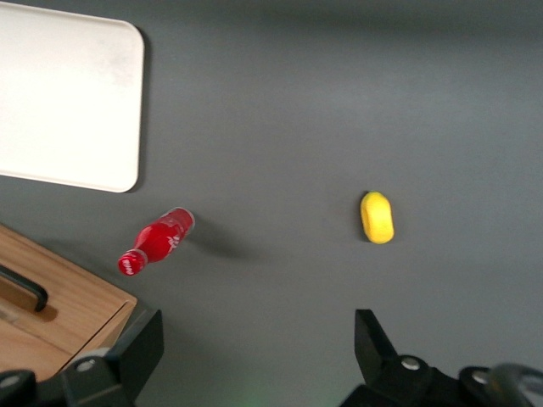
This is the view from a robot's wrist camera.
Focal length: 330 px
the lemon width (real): 1.7 in
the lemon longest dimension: 3.3 in
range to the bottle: 17.5 in
